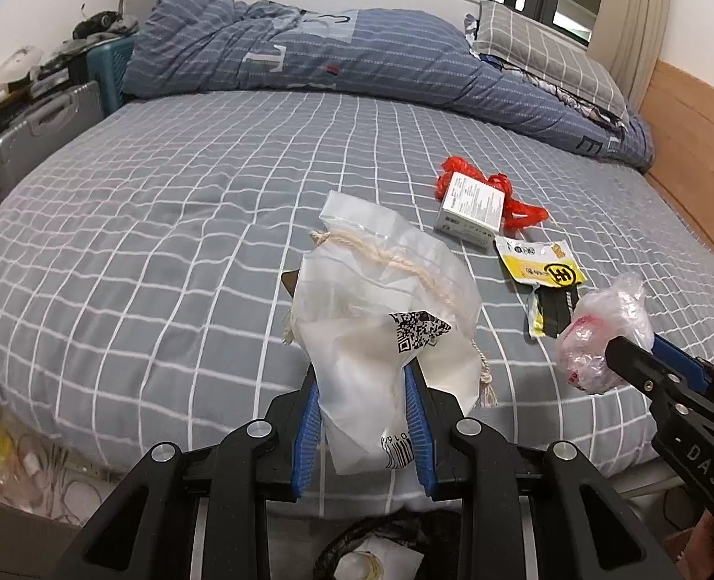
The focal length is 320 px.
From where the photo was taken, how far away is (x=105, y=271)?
0.250m

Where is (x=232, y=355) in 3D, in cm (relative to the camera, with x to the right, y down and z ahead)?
(-9.1, 4.8, 21.9)

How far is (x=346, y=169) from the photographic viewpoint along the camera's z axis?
45.5 centimetres

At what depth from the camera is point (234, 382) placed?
208mm

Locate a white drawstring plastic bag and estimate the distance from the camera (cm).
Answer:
(386,316), 11.6 cm

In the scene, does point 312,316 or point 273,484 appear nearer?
point 273,484

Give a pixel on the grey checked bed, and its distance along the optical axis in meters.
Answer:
(183,222), 0.324 meters

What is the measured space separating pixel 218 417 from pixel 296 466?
16.0cm

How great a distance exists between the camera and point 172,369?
0.210 meters

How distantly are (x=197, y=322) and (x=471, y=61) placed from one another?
0.978m

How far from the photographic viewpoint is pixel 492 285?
0.318m

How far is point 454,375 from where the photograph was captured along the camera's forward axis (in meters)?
0.124

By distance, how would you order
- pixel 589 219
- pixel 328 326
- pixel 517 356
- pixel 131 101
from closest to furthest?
pixel 328 326 < pixel 517 356 < pixel 589 219 < pixel 131 101

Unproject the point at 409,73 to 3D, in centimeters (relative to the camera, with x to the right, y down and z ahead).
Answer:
(14.4, -60.7, 74.4)

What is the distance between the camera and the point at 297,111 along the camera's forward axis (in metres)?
0.678

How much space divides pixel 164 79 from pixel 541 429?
113.6cm

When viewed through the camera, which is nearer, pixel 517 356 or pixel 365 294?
pixel 365 294

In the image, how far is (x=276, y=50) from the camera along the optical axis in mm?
709

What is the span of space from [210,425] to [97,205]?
362 mm

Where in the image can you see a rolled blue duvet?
(324, 50)
